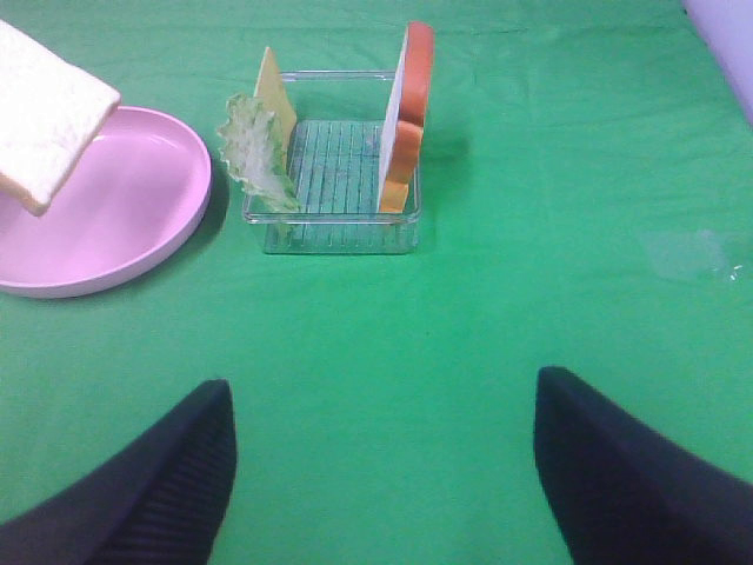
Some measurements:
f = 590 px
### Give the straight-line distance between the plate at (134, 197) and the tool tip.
It measures 440 millimeters.

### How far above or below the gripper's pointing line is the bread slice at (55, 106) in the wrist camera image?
Approximately 31 millimeters up.

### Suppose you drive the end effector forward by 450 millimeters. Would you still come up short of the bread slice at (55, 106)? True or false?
false

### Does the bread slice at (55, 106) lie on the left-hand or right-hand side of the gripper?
That's left.

